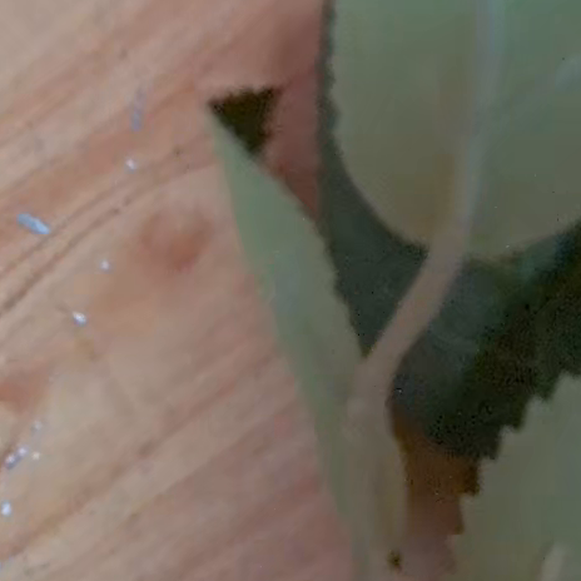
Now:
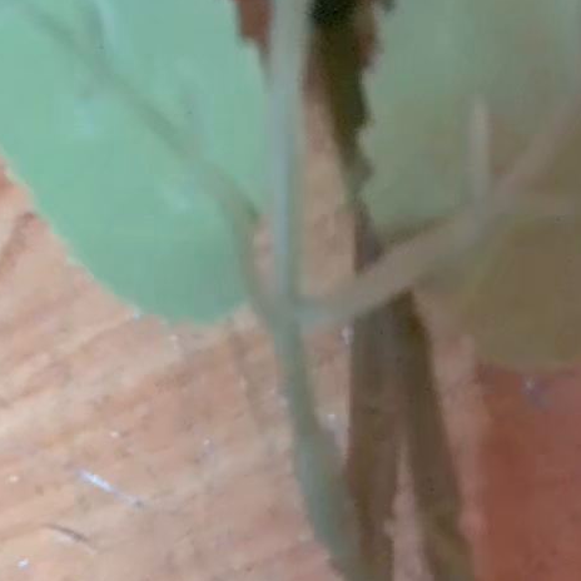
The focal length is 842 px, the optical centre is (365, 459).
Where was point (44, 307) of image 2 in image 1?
out of view
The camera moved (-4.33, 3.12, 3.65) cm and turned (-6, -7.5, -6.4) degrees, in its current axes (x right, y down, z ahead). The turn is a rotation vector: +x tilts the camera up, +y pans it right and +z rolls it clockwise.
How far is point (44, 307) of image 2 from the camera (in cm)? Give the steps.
Same point in image 1: out of view, so can't triangulate
Depth ≈ 10.9 cm
